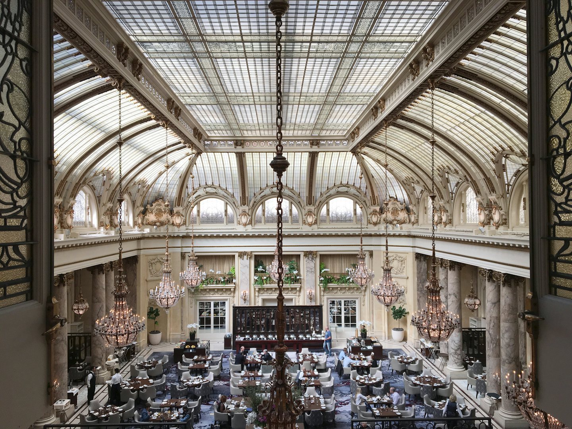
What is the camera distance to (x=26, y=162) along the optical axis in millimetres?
4176

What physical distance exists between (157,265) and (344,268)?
35.7ft

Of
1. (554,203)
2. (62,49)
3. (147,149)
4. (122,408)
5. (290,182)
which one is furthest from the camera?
(290,182)

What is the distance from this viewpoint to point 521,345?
18.5 m

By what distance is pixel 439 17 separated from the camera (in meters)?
9.91

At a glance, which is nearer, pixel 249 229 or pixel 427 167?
pixel 427 167

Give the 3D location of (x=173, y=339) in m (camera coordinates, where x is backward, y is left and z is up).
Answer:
(-25.62, 6.44, -7.15)

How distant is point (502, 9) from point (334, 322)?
21.3 m

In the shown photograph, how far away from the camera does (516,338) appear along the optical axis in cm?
1478

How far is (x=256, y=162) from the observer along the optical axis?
2459 cm

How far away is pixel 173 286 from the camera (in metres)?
16.0

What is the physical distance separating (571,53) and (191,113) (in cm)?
1530

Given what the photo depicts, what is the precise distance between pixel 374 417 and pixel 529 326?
11198 mm

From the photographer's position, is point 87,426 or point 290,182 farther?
point 290,182

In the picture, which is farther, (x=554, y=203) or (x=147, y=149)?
(x=147, y=149)

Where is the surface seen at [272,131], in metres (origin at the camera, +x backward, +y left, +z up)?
(-21.36, 0.66, 3.98)

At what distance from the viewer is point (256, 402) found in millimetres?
12969

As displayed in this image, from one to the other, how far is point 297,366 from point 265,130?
10816mm

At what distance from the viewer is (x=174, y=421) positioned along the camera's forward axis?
45.9 feet

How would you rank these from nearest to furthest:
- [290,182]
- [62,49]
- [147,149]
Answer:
[62,49]
[147,149]
[290,182]

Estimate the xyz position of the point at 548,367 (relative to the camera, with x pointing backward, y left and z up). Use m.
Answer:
(-4.17, -2.45, -1.43)

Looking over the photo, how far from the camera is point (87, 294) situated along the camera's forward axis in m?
23.5

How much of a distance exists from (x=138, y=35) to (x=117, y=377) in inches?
499
